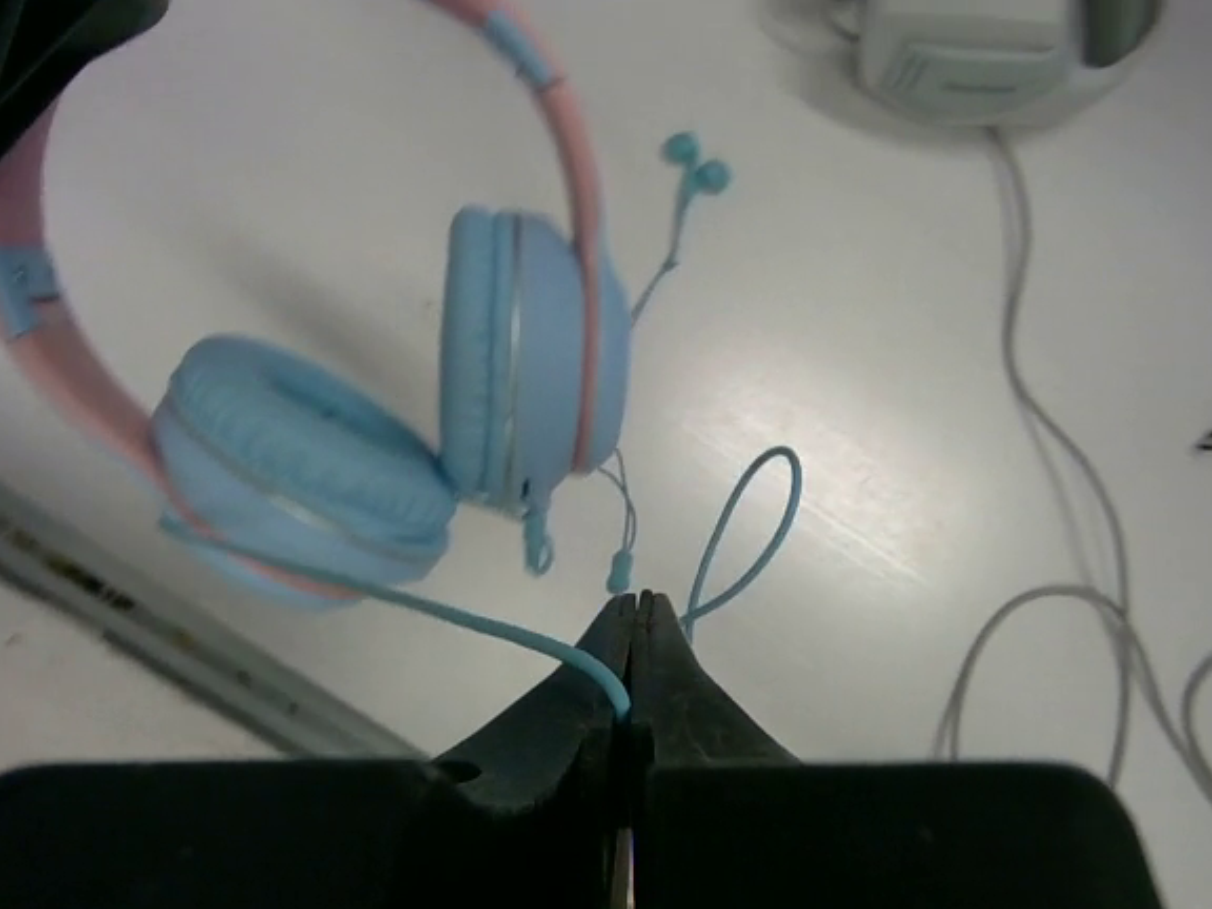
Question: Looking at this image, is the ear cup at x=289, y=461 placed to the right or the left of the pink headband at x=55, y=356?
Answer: right

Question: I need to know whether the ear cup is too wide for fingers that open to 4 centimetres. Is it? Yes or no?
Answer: yes

